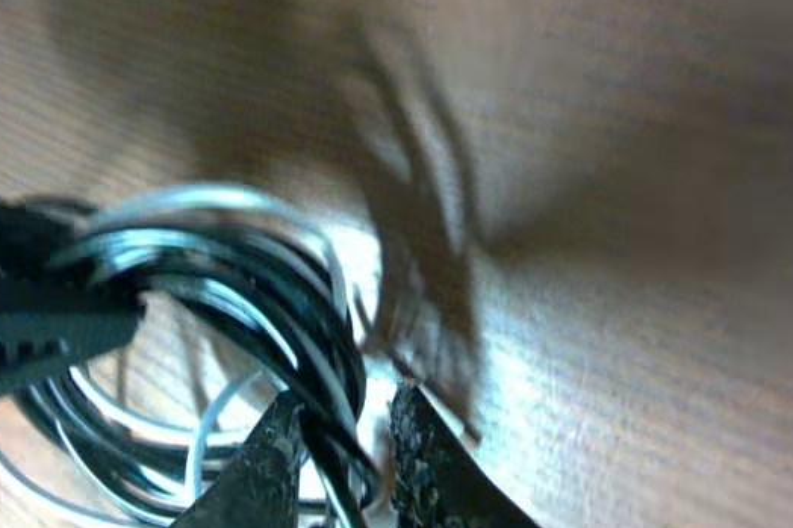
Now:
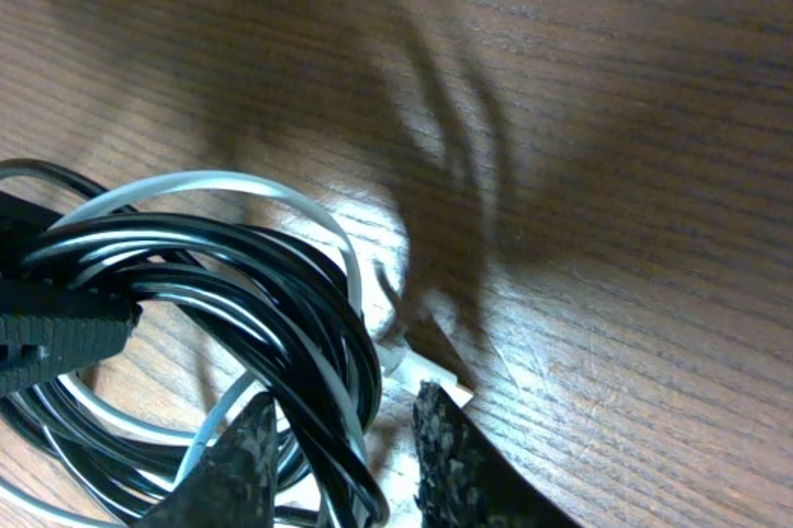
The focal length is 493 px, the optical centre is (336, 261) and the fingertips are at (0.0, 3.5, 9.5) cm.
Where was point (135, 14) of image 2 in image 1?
[134, 67]
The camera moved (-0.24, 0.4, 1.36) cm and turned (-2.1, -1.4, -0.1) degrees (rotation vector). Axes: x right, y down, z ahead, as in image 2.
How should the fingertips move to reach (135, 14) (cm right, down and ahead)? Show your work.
Same point in image 1: (134, 67)
Lens distortion: small
With the camera's turn undone = (134, 67) rotated by (2.1, 1.4, 0.1) degrees = (145, 47)
Parallax in y = 47 - 14 = 33 px
Pixels from centre = 47 - 261 = -214 px
Depth = (focal length * move down - pixels from centre * move ahead) / parallax = (493 * 0.4 - (-214) * 1.36) / 33 = (197.2 - (-291.04)) / 33 = 488.24 / 33 = 14.8 cm
Right of the camera = (x - centre x) * depth / focal length = (135 - 336) * 14.8 / 493 = -6.0 cm
Down from the camera = (y - centre y) * depth / focal length = (14 - 261) * 14.8 / 493 = -7.4 cm
Offset = (right, down, depth) - fingertips = (-6.0, -7.4, 14.8) - (0.0, 3.5, 9.5) = (-6.0, -10.9, 5.3) cm
Between the fingers? no
